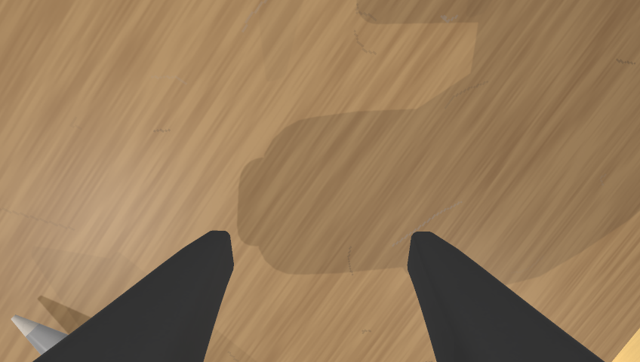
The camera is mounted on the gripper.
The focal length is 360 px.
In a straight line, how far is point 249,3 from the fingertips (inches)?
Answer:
The gap is 3.3 in.
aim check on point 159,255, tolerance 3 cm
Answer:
no
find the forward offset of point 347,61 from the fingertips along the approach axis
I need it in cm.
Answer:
4.5 cm ahead.
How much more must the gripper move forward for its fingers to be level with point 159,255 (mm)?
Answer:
17 mm ahead.
